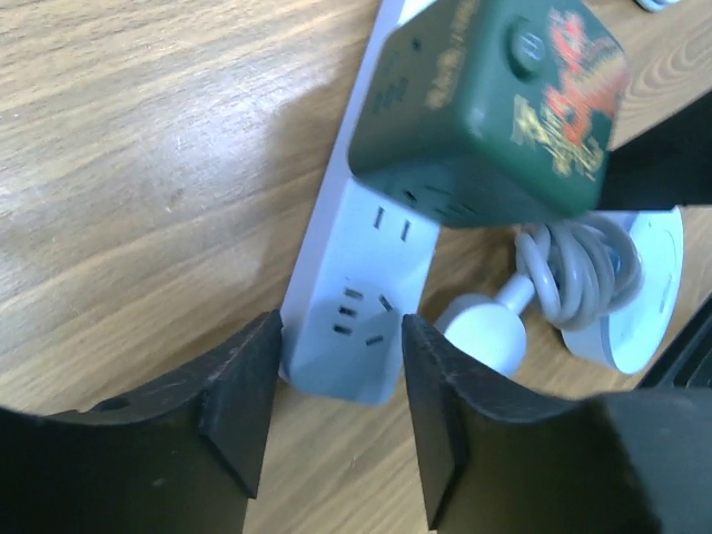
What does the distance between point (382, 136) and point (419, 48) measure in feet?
0.085

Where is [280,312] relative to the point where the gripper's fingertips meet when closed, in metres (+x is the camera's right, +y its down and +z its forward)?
(-0.023, -0.002, 0.011)

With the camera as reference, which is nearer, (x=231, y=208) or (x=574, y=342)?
(x=231, y=208)

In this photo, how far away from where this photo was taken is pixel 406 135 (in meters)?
0.115

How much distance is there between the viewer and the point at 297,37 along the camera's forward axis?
16.4cm

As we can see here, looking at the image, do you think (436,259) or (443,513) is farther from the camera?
(436,259)

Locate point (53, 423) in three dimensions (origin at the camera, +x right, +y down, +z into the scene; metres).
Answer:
(-0.029, 0.014, 0.041)

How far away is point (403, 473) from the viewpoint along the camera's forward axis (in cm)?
19.9

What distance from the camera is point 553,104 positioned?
111 mm

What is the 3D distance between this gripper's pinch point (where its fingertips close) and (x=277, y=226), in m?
0.044

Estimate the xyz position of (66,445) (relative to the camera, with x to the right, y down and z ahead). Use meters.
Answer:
(-0.031, 0.018, 0.045)

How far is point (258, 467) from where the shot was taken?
0.376 feet

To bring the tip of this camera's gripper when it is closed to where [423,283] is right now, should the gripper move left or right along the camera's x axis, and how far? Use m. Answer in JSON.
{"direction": "right", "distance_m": 0.030}

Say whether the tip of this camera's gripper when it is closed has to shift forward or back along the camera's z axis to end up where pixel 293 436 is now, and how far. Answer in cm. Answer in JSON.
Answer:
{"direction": "forward", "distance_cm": 2.0}

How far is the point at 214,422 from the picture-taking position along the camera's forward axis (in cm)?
8.1

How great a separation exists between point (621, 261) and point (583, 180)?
104 millimetres

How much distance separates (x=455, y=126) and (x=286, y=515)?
155 millimetres

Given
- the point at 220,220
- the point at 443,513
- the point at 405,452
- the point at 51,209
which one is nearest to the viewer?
the point at 443,513

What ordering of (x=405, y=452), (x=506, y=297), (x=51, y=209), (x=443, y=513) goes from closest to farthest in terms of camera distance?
(x=443, y=513)
(x=51, y=209)
(x=506, y=297)
(x=405, y=452)

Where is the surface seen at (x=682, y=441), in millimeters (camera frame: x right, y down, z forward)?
(24, 12, 31)

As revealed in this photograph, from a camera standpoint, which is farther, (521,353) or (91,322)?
(521,353)

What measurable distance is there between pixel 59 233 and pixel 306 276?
0.075 m

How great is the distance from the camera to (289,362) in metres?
0.144

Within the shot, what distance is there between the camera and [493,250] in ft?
0.733

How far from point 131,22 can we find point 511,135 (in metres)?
0.121

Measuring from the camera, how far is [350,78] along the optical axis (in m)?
0.176

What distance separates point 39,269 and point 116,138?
45 mm
